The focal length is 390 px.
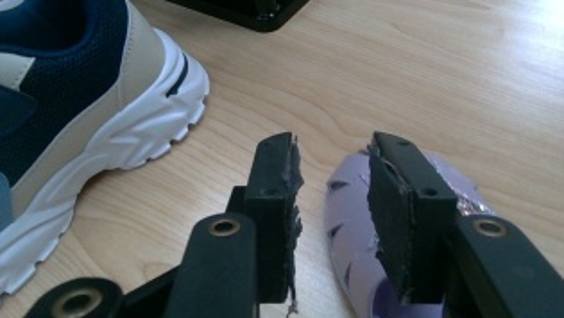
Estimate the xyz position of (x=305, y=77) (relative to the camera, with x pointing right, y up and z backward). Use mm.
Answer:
(16, 55, -260)

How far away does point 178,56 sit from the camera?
9.01 inches

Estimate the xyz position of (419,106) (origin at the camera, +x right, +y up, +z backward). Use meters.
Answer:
(0.085, 0.032, -0.234)

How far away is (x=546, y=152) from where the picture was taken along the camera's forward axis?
0.204m

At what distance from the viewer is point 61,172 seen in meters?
0.198

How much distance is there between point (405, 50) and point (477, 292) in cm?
23.1

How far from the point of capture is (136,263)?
19.5 cm

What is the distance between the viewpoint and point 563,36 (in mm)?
255

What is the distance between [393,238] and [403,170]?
0.016 metres

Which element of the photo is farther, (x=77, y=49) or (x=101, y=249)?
(x=101, y=249)

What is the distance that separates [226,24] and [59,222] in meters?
0.187

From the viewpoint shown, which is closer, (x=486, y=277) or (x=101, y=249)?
(x=486, y=277)

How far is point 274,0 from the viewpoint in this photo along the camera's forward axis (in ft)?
0.927

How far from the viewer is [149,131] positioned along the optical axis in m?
0.219

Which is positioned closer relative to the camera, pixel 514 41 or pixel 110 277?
pixel 110 277

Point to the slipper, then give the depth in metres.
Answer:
[378, 286], 0.134 metres

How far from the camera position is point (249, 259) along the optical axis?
6.2cm

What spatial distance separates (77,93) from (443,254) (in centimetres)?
17.0
